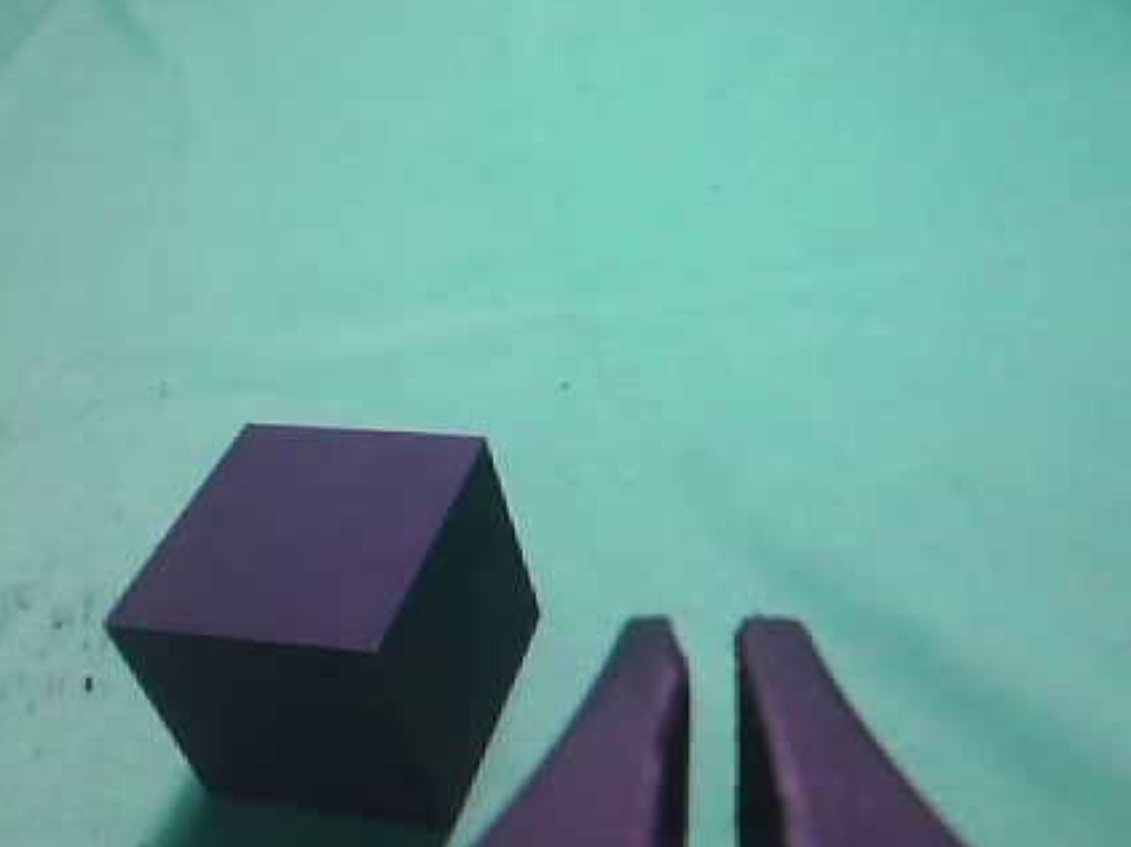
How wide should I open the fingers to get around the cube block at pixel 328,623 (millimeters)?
82 mm.
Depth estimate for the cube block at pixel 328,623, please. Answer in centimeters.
22.7 cm.
